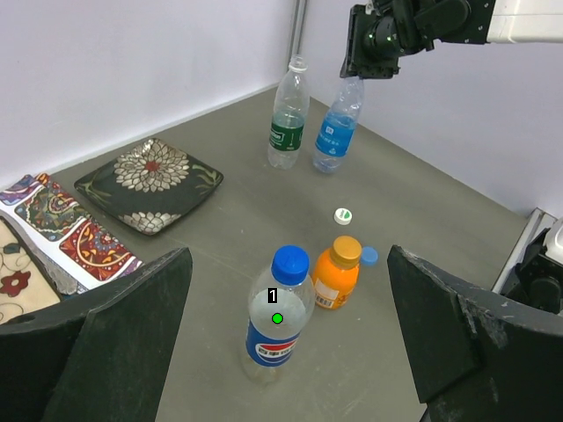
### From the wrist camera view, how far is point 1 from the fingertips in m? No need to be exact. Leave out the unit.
0.18

